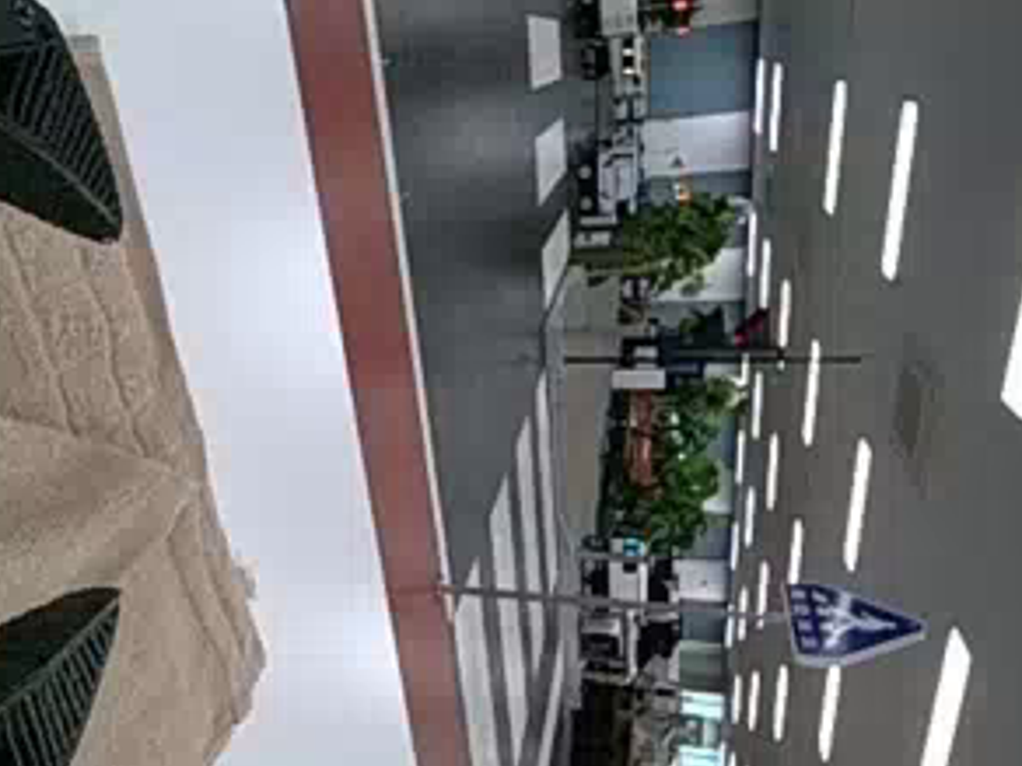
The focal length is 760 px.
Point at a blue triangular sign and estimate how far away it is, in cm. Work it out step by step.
Pixel: (848, 631)
Opposite edges: (792, 626), (925, 626)
Span in the image = 925 - 792 = 133 px
Actual span ≈ 49.9 cm
Depth = focal length * actual span / span in the image = 760 * 49.9 / 133 = 285.1 cm
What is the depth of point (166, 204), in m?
0.36
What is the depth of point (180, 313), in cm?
37.2
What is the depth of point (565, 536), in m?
7.81
